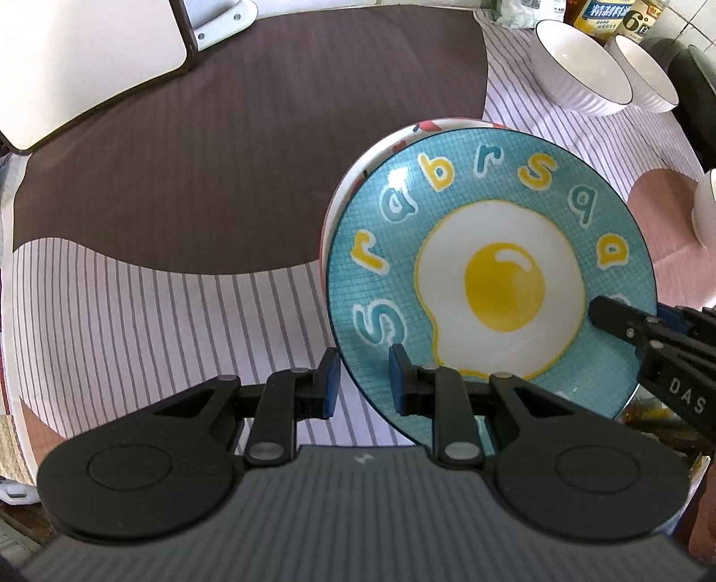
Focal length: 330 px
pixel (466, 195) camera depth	18.5 cm
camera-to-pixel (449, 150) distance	17.6 cm
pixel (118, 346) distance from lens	18.0 cm
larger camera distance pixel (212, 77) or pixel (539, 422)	pixel (212, 77)
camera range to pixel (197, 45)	21.7 cm
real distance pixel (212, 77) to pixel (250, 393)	26.4 cm
